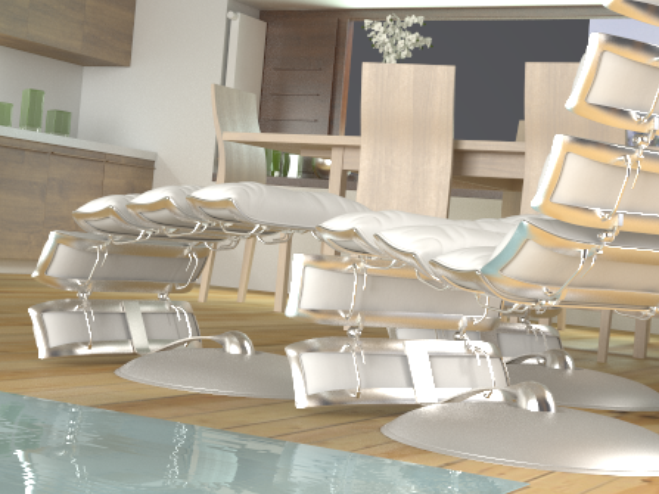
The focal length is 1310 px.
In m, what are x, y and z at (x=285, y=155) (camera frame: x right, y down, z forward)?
(-0.27, -0.56, 8.04)

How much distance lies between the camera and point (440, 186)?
4.92m

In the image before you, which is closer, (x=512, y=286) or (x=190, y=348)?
(x=512, y=286)

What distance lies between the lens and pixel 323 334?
15.3 ft

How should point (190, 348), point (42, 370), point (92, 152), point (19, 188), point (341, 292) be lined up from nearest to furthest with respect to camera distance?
point (341, 292) < point (42, 370) < point (190, 348) < point (19, 188) < point (92, 152)

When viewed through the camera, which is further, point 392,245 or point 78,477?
point 392,245

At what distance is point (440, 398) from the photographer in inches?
102

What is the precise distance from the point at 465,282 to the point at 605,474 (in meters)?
0.37

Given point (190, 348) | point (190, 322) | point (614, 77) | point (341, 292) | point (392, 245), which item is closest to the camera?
point (614, 77)

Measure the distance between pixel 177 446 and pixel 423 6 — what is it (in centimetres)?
616

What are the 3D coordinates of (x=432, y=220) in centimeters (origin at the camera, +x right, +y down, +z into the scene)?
(19, -5, 248)

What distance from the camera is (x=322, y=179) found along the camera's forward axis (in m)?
7.85

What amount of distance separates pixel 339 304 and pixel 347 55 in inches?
228

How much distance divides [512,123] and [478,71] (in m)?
0.38

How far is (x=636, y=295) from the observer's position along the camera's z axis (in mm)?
2246

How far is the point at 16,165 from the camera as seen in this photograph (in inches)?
280

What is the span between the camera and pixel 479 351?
8.90 ft

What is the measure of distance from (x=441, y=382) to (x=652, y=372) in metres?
1.81

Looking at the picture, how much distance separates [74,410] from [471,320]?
88cm

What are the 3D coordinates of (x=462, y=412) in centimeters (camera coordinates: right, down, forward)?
(23, 28, 229)

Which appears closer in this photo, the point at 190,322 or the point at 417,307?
the point at 417,307

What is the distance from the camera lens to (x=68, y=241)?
2889 mm

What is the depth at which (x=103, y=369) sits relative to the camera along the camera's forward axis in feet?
9.57
